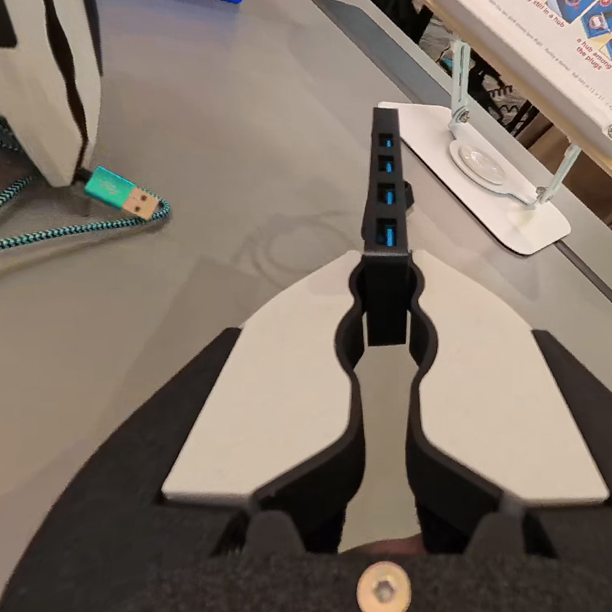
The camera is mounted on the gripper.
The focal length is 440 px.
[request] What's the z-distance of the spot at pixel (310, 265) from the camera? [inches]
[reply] 10.5 inches
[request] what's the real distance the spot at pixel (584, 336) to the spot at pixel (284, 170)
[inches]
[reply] 10.9 inches
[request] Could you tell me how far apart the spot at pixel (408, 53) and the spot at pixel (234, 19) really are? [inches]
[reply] 11.7 inches
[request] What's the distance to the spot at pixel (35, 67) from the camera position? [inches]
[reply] 7.3 inches
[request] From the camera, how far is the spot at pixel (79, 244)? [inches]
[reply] 8.7 inches
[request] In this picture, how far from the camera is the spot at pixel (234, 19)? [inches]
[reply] 17.2 inches
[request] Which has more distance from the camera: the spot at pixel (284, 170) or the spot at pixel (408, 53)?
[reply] the spot at pixel (408, 53)
